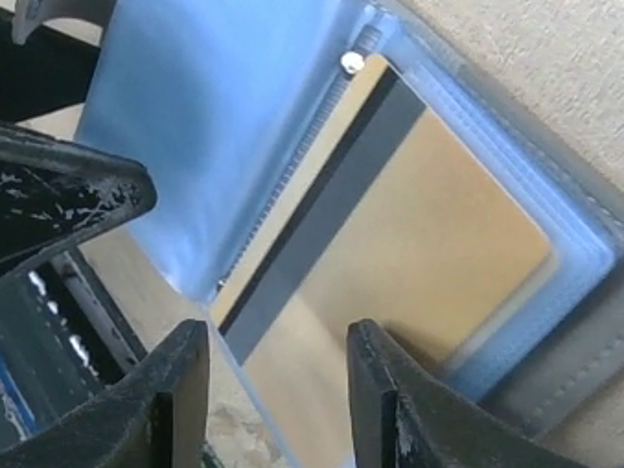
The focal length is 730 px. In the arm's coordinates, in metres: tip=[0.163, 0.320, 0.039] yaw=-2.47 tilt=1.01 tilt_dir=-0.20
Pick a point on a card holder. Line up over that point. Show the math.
Card holder: at (236, 26)
Spot straight below the gripper: (334, 317)
Error right in the picture: about -0.022 m
Error up in the picture: about 0.064 m
Picture right, in the arm's axes = (cos(yaw), sin(yaw)) = (cos(-2.47), sin(-2.47)) = (-0.783, -0.622)
Picture up, in the arm's axes = (-sin(yaw), cos(yaw)) = (0.622, -0.783)
Move = error right * picture right + error up * picture up = -0.022 * (-0.783, -0.622) + 0.064 * (0.622, -0.783) = (0.057, -0.036) m
Goal = tip + move = (0.163, 0.320) + (0.057, -0.036) = (0.220, 0.284) m
Distance to move = sqrt(0.057^2 + (-0.036)^2) = 0.067 m
Lined up to begin with (within 0.02 m)? 0.067 >= 0.02, so no
